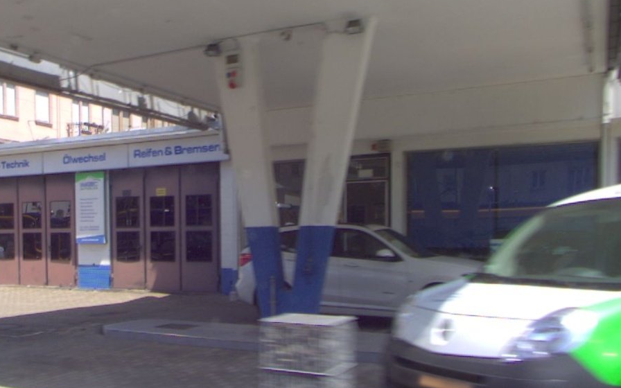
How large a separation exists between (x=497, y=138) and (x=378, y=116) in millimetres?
2231

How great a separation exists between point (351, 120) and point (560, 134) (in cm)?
613

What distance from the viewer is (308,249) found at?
29.0 ft

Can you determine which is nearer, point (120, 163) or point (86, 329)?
point (86, 329)

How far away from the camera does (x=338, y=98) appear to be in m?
8.85

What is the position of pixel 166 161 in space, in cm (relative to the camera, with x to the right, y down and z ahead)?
(-367, -83, 1709)

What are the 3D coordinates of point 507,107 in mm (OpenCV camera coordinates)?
(3420, -1461, 13154)

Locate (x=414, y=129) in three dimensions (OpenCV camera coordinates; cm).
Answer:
(192, -115, 1371)

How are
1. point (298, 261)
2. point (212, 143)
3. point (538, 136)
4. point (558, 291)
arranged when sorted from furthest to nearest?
point (212, 143), point (538, 136), point (298, 261), point (558, 291)

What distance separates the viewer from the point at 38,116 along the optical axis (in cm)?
3897

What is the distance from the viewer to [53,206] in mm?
22843

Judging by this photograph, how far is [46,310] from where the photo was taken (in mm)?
13526

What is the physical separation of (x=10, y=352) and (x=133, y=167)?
1000cm

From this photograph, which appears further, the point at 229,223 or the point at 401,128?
the point at 229,223

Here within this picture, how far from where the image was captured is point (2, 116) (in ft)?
119

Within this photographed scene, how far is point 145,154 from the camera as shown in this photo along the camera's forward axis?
56.8ft

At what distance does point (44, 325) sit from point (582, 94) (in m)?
9.80

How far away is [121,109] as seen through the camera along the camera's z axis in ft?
39.1

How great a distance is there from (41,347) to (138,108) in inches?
204

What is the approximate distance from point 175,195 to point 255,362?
10076mm

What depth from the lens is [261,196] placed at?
9.16m

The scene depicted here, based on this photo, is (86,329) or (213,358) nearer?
(213,358)

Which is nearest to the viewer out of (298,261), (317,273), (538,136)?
(317,273)
